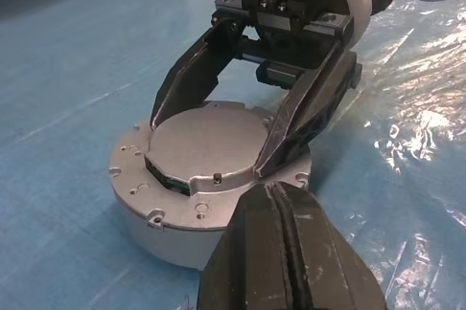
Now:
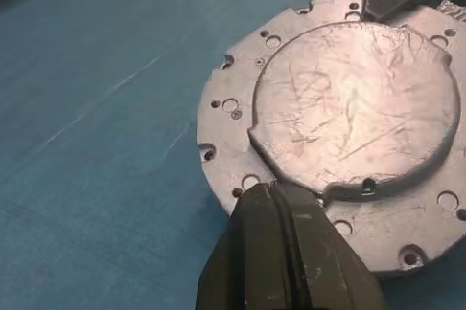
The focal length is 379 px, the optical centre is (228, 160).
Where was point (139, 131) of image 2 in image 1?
[97, 139]
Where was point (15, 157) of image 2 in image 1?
[0, 143]
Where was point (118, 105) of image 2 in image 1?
[88, 116]
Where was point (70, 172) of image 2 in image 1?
[38, 161]
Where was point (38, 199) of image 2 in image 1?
[9, 177]
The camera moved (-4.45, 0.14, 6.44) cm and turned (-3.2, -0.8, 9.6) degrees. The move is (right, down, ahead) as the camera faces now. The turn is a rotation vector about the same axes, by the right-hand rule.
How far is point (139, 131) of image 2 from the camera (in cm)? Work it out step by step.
Match in image 1: (97, 139)
Lens distortion: small
Corrected for the turn = (97, 139) rotated by (3.2, 0.8, -9.6) degrees = (99, 140)
Disparity in x = 99 − 139 = -40 px
Pixels from centre = 99 − 228 = -129 px
Depth = (focal length × move right − pixels from centre × move ahead) ÷ disparity = (379 × (-4.45) − (-129) × 6.44) ÷ (-40) = (-1686.55 − (-830.76)) ÷ (-40) = -855.79 ÷ (-40) = 21.4 cm
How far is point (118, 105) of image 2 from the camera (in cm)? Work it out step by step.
Match in image 1: (88, 116)
Lens distortion: small
Corrected for the turn = (88, 116) rotated by (3.2, 0.8, -9.6) degrees = (86, 118)
Disparity in x = 86 − 118 = -32 px
Pixels from centre = 86 − 228 = -142 px
Depth = (focal length × move right − pixels from centre × move ahead) ÷ disparity = (379 × (-4.45) − (-142) × 6.44) ÷ (-32) = (-1686.55 − (-914.48)) ÷ (-32) = -772.07 ÷ (-32) = 24.1 cm
